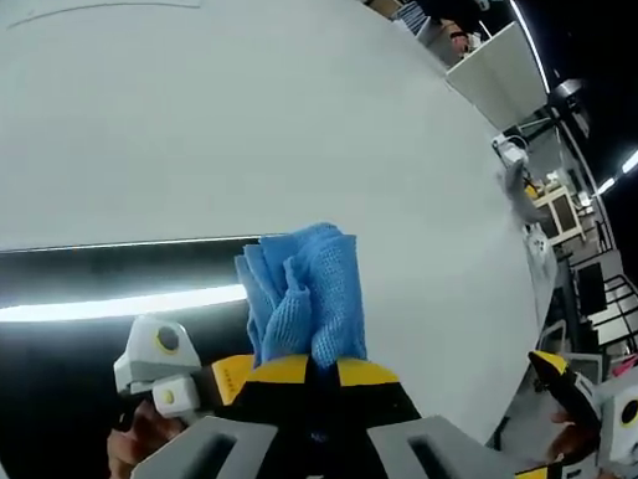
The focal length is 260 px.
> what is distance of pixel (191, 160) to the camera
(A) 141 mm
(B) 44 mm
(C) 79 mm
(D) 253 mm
A
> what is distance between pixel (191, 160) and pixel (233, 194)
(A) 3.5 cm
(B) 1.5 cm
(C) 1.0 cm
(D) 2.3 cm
A
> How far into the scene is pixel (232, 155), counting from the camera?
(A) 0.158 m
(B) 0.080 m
A
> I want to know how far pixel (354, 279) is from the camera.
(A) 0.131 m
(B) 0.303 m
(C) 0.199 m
A
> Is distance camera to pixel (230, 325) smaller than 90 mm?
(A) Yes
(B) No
B
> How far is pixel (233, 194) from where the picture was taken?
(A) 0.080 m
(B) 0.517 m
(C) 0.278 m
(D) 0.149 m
D
